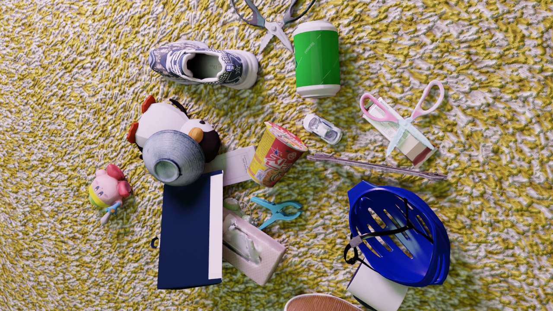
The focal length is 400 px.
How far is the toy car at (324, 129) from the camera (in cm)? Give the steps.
Opposite edges: (304, 118), (340, 139)
Physical size across the view ≈ 8.8 cm
Apparent size = √((340 − 304)² + (139 − 118)²) = 42 px
Distance from the camera = focal length × physical size / apparent size = 400 × 8.8 / 42 = 83.8 cm
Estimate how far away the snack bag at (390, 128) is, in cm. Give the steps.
Opposite edges: (368, 102), (427, 159)
Physical size across the view ≈ 16.2 cm
Apparent size = √((427 − 368)² + (159 − 102)²) = 82 px
Distance from the camera = focal length × physical size / apparent size = 400 × 16.2 / 82 = 79.0 cm
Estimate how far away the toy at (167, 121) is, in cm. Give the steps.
Opposite edges: (129, 126), (220, 143)
Physical size across the view ≈ 21.2 cm
Apparent size = √((220 − 129)² + (143 − 126)²) = 93 px
Distance from the camera = focal length × physical size / apparent size = 400 × 21.2 / 93 = 91.2 cm
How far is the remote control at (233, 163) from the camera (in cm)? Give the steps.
Opposite edges: (203, 171), (252, 158)
Physical size across the view ≈ 11.8 cm
Apparent size = √((252 − 203)² + (171 − 158)²) = 51 px
Distance from the camera = focal length × physical size / apparent size = 400 × 11.8 / 51 = 92.5 cm
